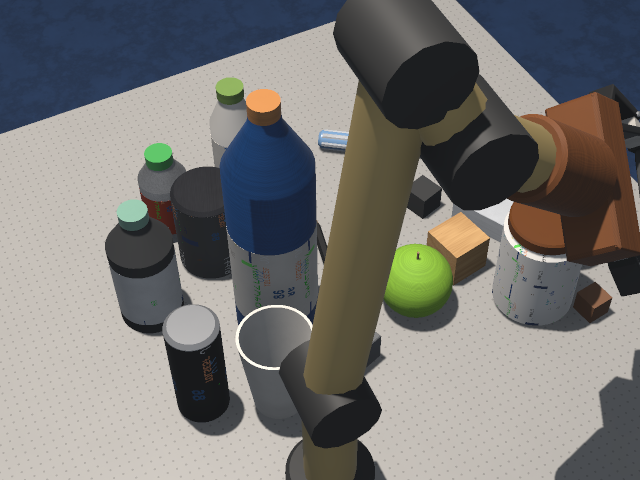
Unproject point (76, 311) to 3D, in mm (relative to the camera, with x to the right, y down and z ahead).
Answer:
(-265, 78, 1163)

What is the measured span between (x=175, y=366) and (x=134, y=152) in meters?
0.405

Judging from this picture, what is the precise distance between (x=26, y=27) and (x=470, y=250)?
1650 millimetres

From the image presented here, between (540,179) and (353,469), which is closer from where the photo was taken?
(540,179)

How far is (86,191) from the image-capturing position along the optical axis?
1279mm

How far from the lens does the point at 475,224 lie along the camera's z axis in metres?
1.227

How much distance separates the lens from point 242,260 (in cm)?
103.1

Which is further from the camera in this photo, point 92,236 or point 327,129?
point 327,129

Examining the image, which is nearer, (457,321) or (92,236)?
(457,321)

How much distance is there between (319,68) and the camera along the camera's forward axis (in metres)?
1.421

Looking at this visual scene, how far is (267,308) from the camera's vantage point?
3.386 feet

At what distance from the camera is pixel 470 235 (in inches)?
45.86

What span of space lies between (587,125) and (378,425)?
40.5cm

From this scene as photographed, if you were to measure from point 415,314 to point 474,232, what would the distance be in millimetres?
120

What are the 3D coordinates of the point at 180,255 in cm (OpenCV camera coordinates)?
(-15.6, 1.7, 119.3)

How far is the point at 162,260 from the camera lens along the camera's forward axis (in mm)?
1068

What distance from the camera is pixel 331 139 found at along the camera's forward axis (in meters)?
1.304
